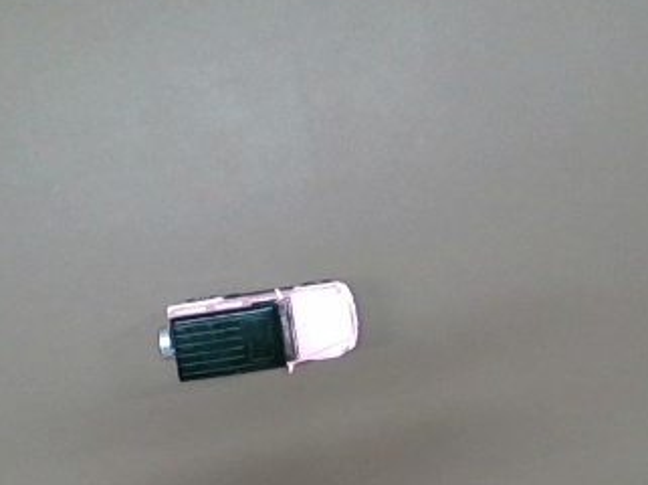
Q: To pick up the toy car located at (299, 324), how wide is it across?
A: 0.052 m
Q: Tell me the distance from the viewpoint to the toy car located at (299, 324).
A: 0.523 m
